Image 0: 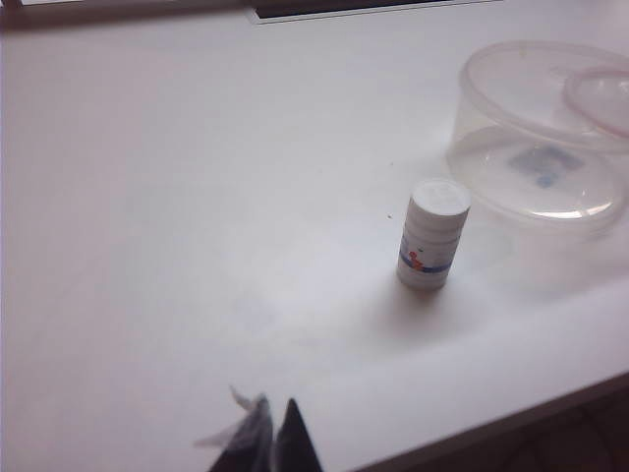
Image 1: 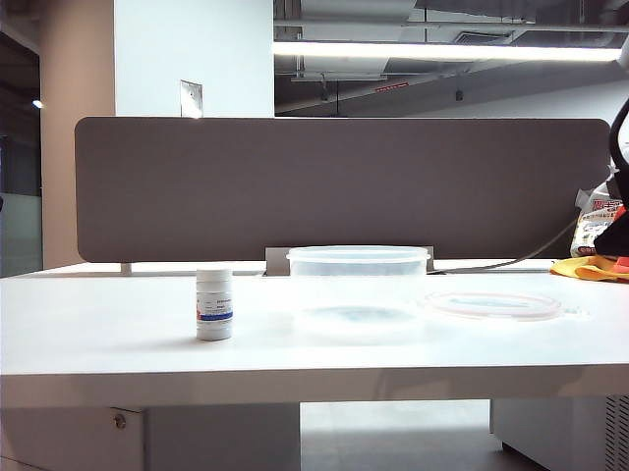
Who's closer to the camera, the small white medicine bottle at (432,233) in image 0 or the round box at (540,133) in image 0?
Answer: the small white medicine bottle
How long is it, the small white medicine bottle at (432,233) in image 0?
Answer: 3 inches
